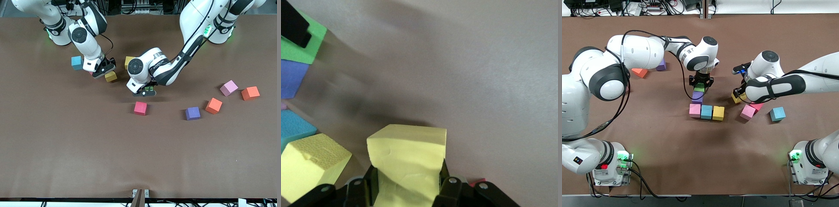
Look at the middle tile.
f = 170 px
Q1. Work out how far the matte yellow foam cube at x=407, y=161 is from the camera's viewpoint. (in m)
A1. 0.130 meters

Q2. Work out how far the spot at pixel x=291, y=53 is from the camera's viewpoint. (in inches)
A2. 8.4 inches

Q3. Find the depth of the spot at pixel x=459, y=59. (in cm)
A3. 21.3 centimeters

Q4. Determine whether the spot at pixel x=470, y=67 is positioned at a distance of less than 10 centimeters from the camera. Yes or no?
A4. no

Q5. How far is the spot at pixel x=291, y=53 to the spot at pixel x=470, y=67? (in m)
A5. 0.230 meters

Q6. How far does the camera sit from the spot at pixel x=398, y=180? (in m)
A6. 0.133 meters

